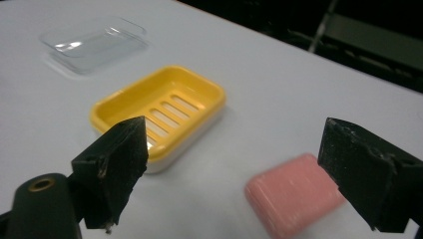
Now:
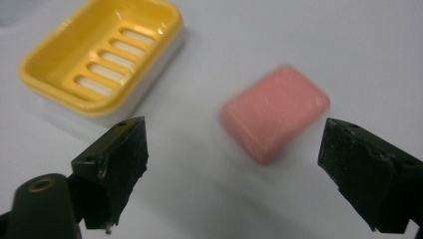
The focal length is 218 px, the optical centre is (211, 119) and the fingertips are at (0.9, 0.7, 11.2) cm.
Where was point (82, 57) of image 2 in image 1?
[137, 110]
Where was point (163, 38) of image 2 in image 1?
[206, 110]
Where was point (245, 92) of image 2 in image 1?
[272, 170]
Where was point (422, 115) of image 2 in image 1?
out of view
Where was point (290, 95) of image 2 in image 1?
[313, 180]
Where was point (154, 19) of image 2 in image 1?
[202, 94]
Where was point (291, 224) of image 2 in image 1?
out of view
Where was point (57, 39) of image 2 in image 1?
[123, 93]
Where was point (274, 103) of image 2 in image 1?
[298, 185]
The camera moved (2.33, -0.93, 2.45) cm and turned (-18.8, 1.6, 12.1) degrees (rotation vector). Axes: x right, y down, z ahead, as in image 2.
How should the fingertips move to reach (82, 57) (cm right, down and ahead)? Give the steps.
Same point in image 1: (137, 110)
Lens distortion: small
With the camera's turn undone = (137, 110) rotated by (18.8, -1.6, -12.1) degrees = (117, 53)
Disparity in x = 117 - 82 = 35 px
Pixels from centre = 117 - 211 = -94 px
Depth = (focal length * move right - pixels from centre * move ahead) / disparity = (218 * 2.33 - (-94) * 2.45) / 35 = (507.94 - (-230.3)) / 35 = 738.24 / 35 = 21.1 cm
Right of the camera: about -12.6 cm
Down from the camera: about -6.1 cm
From the fingertips = (right, down, depth) - fingertips = (-12.6, -6.1, 21.1) - (0.9, 0.7, 11.2) = (-13.5, -6.8, 9.9) cm
Would closing now pinch that exact spot? no
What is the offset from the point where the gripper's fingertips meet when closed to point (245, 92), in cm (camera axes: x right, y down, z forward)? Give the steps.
Same point in image 1: (272, 170)
Lens distortion: small
With the camera's turn undone = (272, 170) rotated by (18.8, -1.6, -12.1) degrees = (266, 85)
Disparity in x = 266 - 245 = 21 px
Pixels from centre = 266 - 211 = 55 px
Depth = (focal length * move right - pixels from centre * move ahead) / disparity = (218 * 2.33 - 55 * 2.45) / 21 = (507.94 - 134.75) / 21 = 373.19 / 21 = 17.8 cm
Right of the camera = (x - centre x) * depth / focal length = (245 - 211) * 17.8 / 218 = 2.8 cm
Down from the camera = (y - centre y) * depth / focal length = (92 - 119) * 17.8 / 218 = -2.2 cm
From the fingertips = (right, down, depth) - fingertips = (2.8, -2.2, 17.8) - (0.9, 0.7, 11.2) = (1.9, -2.9, 6.6) cm
Would closing now pinch that exact spot? no
